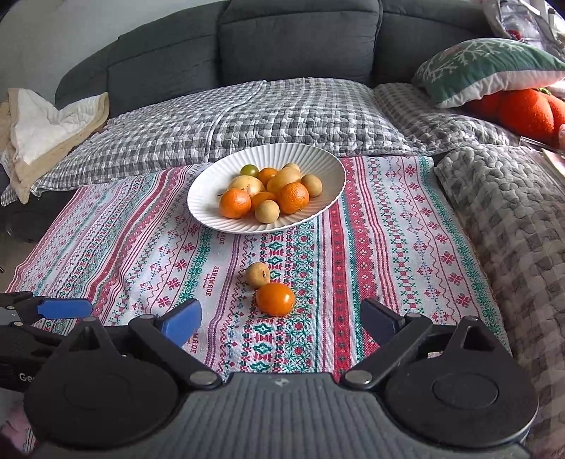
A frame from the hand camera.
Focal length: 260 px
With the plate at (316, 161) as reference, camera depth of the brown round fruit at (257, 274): closer.
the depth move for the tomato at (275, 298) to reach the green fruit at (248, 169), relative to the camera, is farther
